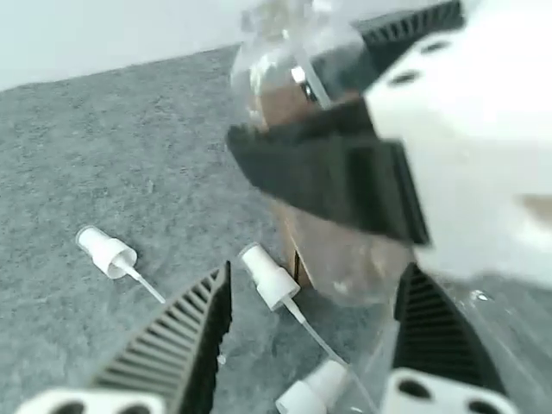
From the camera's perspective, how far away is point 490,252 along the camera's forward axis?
7.6 cm

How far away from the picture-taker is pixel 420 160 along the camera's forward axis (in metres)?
0.07

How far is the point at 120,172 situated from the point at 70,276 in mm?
103

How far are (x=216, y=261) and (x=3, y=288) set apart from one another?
0.15 meters

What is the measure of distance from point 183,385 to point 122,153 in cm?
32.1

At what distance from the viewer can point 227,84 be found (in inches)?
16.77

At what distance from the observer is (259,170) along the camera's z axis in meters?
0.11

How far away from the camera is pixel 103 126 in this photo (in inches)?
15.28

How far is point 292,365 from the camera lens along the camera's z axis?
0.783ft

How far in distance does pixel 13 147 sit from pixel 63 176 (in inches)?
2.98

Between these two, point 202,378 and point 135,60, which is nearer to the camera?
point 202,378

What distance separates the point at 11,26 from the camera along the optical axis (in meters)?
0.40

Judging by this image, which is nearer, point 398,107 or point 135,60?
point 398,107

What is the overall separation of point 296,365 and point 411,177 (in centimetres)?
19.0

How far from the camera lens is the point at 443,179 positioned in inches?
2.92

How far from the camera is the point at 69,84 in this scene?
1.444ft

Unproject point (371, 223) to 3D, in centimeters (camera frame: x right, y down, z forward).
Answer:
(2.3, 0.3, 9.2)

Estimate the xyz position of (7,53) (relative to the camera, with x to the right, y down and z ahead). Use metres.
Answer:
(-0.286, -0.167, 0.413)

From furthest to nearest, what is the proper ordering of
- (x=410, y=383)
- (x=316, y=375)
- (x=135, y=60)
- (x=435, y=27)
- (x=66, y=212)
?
(x=135, y=60)
(x=66, y=212)
(x=316, y=375)
(x=435, y=27)
(x=410, y=383)

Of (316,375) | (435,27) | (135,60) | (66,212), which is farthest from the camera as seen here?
(135,60)

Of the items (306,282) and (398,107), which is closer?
(398,107)

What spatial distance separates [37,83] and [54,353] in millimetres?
331

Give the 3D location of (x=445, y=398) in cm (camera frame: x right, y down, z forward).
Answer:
(3.1, 3.5, 7.2)
